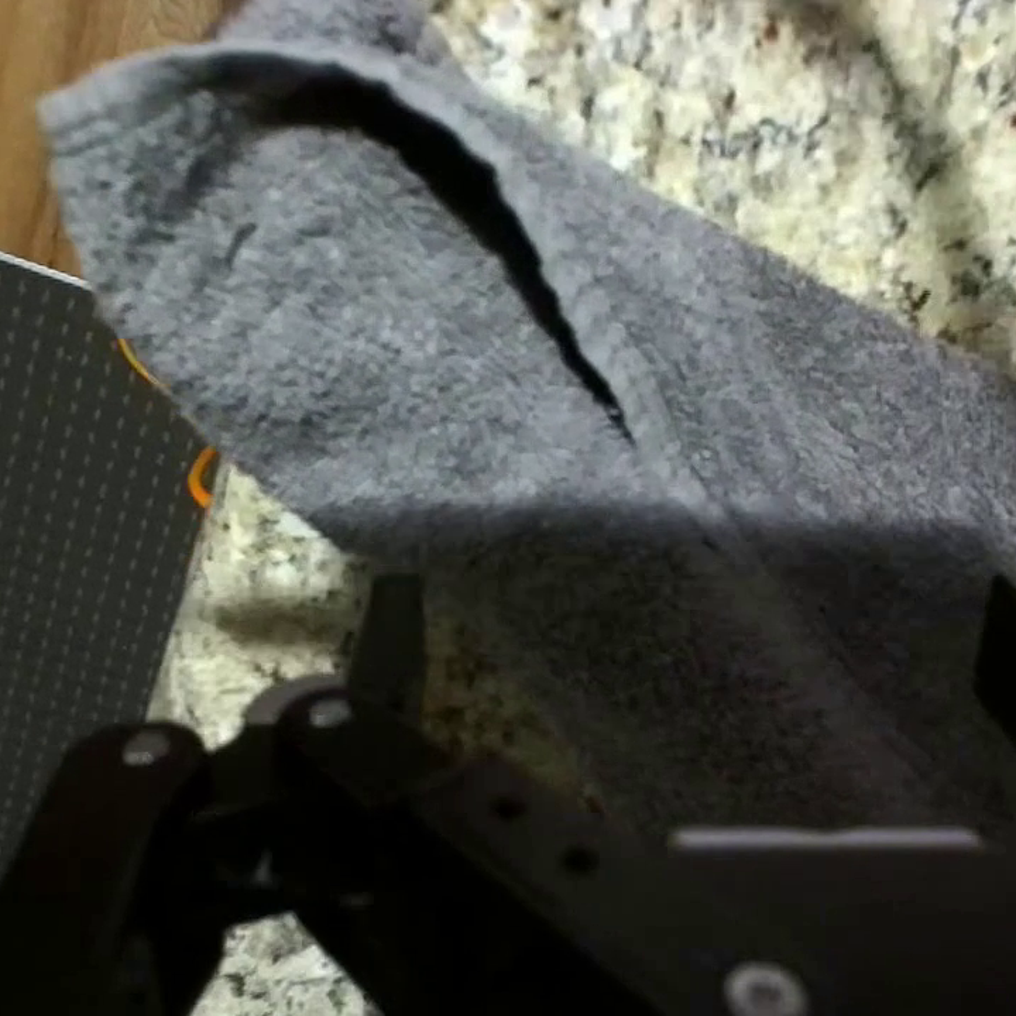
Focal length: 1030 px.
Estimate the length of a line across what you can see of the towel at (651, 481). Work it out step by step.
Physical span ≈ 10.6 cm
Endpoints: (536, 700), (772, 254)
Span in the image = √((772 − 536)² + (700 − 254)²) = 505 px
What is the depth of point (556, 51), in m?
0.222
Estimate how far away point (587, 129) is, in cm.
22.8
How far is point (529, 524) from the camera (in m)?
0.187
